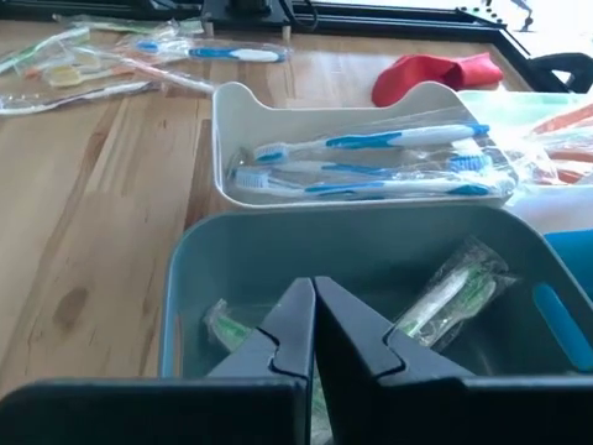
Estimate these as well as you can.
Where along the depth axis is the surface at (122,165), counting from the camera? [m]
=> 0.350 m.
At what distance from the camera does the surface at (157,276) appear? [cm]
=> 27.8 cm.
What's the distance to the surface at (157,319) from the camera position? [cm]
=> 25.7 cm.
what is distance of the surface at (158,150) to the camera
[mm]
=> 369 mm.
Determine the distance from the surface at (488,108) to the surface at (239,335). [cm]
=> 29.2 cm.
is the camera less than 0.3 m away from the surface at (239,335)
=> Yes.
